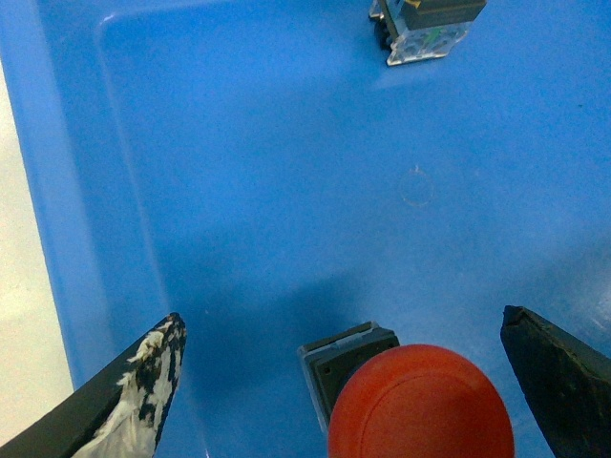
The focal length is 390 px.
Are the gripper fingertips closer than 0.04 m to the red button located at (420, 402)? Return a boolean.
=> true
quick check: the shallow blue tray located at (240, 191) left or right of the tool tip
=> left
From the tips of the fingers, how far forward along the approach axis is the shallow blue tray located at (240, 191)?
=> The shallow blue tray located at (240, 191): 2.6 in.
